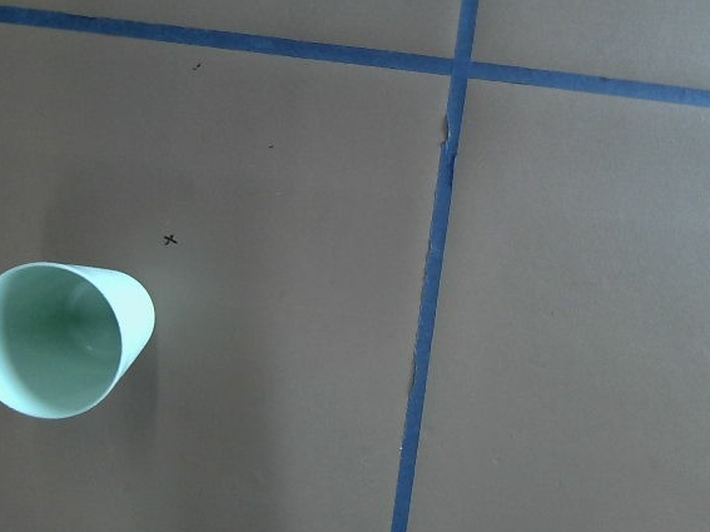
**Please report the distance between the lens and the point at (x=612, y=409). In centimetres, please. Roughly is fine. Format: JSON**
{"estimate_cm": 37}

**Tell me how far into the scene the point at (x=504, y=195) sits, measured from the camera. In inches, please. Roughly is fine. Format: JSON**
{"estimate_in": 14}

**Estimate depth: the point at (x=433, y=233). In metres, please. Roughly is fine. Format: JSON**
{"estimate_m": 0.36}

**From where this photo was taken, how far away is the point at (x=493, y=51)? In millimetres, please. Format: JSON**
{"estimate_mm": 356}

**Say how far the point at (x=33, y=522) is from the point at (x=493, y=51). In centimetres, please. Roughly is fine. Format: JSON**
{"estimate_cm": 41}

